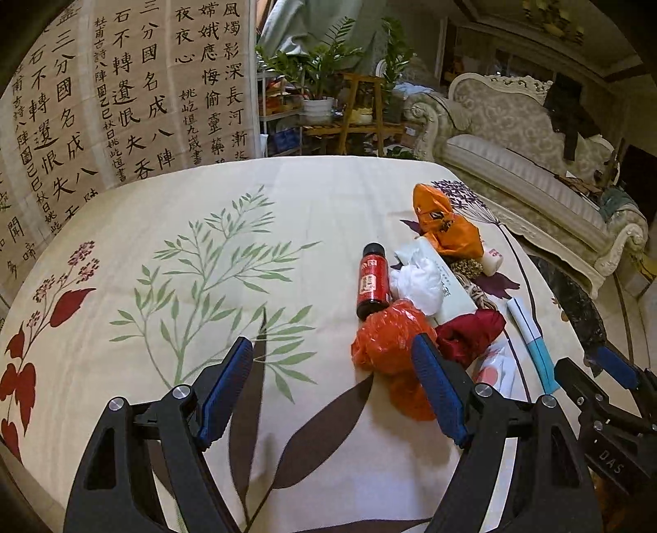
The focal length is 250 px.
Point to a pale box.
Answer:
[446,287]

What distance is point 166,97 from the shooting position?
0.54 metres

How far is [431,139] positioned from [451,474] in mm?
1674

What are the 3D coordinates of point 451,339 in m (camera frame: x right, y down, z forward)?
(0.075, 0.040, 0.142)

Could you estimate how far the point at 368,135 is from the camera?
1.20 meters

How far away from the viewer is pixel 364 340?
0.433ft

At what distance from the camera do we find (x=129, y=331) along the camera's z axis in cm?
15.5

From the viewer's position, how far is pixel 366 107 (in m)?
1.05

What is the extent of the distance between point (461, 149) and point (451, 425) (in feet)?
5.26

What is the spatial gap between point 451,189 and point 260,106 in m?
1.12

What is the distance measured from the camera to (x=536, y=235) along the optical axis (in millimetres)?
1172

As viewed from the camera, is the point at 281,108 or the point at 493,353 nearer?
the point at 493,353

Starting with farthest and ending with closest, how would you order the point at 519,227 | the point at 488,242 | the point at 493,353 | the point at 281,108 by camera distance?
the point at 519,227, the point at 281,108, the point at 488,242, the point at 493,353

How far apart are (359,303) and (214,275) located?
0.13 m

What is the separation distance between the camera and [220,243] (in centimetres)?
23.6

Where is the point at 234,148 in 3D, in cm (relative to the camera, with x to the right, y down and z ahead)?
(-39.6, -51.8, 88.0)

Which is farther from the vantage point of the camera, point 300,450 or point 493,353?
point 493,353

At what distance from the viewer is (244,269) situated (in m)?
0.21
